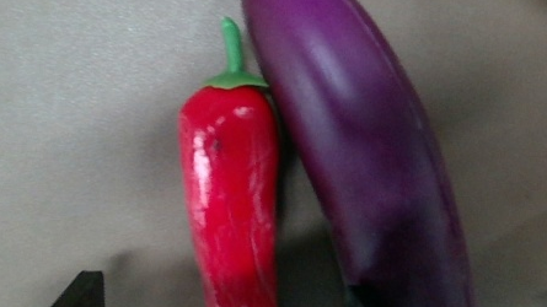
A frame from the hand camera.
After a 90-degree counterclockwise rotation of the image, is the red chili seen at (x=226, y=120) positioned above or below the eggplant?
below
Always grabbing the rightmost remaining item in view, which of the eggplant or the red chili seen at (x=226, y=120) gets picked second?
the red chili
